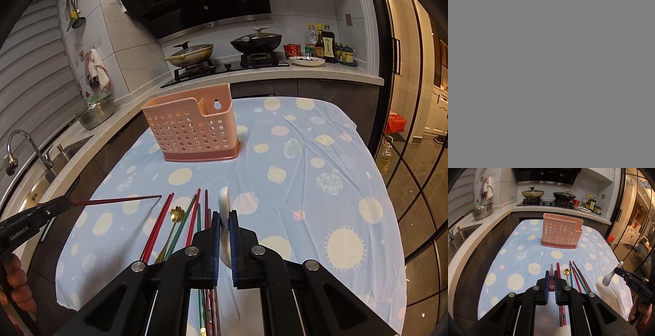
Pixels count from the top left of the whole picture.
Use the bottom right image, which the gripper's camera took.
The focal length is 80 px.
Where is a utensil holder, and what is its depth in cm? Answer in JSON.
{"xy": [561, 232], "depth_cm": 33.4}
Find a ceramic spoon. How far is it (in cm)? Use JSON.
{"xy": [608, 279], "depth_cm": 18.6}
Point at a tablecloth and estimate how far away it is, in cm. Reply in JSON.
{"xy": [525, 258], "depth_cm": 31.4}
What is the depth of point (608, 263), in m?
0.356
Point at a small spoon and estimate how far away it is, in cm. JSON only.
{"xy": [566, 272], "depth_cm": 28.7}
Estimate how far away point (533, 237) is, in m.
0.427
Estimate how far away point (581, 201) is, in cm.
112.2
